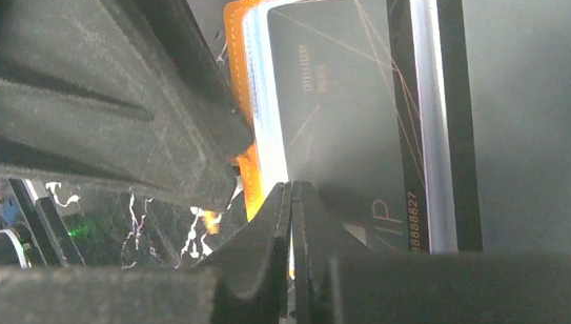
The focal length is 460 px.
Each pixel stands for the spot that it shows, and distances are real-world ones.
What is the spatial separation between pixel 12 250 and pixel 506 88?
37.8 cm

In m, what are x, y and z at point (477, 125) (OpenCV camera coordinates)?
(0.047, -0.009, 0.110)

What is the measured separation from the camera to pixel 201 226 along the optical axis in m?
0.21

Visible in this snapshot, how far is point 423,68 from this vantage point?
117mm

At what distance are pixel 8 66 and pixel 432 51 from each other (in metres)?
0.11

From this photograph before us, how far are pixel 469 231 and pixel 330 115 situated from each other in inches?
2.05

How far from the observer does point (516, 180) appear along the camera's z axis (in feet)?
0.35

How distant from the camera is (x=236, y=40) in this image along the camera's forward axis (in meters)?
0.17

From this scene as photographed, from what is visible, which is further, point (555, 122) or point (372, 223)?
point (372, 223)

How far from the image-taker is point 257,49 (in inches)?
6.24

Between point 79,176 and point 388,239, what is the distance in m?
0.09

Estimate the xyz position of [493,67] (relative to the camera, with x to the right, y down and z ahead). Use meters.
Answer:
(0.049, -0.022, 0.105)

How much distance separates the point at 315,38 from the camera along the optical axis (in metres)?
0.14

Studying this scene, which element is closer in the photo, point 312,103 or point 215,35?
point 312,103

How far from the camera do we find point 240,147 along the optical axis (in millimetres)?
164

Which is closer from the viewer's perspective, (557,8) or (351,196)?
(557,8)

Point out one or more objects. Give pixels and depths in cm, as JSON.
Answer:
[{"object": "dark credit card", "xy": [335, 85], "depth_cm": 13.7}]

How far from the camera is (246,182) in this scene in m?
0.18
